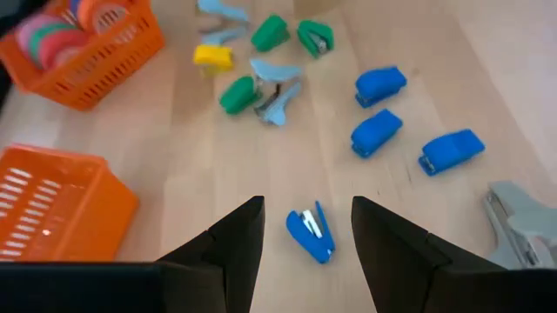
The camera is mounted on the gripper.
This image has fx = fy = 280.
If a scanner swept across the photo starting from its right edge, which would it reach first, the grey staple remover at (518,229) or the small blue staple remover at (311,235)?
The grey staple remover.
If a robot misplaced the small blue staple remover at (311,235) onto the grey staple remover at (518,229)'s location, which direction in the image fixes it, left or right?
Left.
